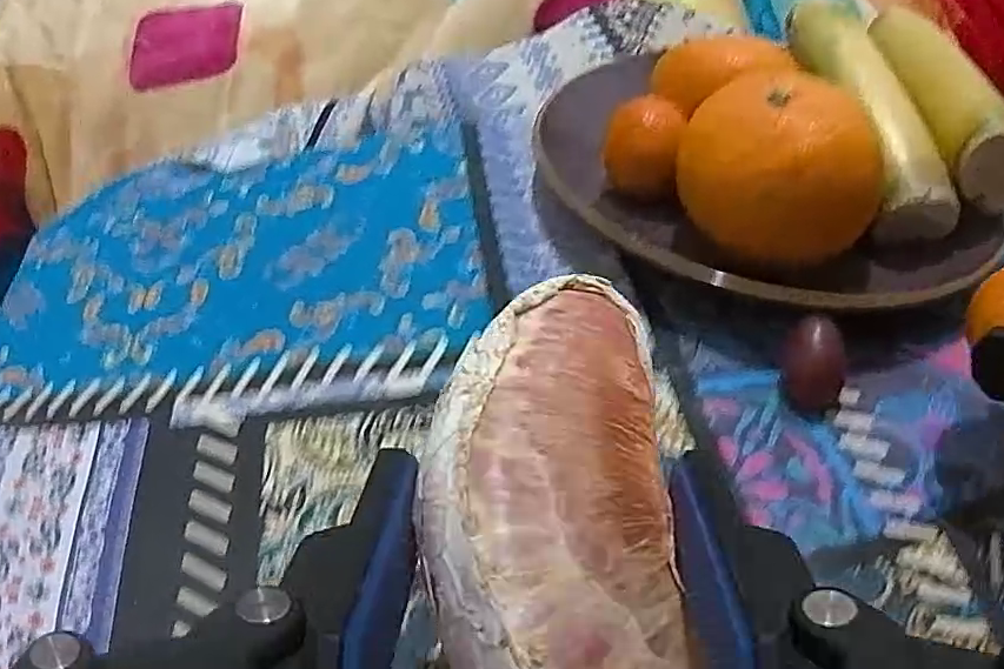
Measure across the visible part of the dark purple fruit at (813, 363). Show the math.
Physical size ≈ 2.8 cm
Endpoints: (813, 315), (813, 413)
Size in the image = 413 - 315 = 98 px
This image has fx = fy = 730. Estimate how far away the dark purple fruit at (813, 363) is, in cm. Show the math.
Depth = focal length × physical size / size in the image = 730 × 2.8 / 98 = 20.9 cm
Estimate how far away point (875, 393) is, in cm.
20.1
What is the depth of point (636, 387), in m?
0.131
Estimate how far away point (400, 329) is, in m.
0.227
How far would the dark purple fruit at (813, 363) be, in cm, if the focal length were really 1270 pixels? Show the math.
Depth = focal length × physical size / size in the image = 1270 × 2.8 / 98 = 36.3 cm
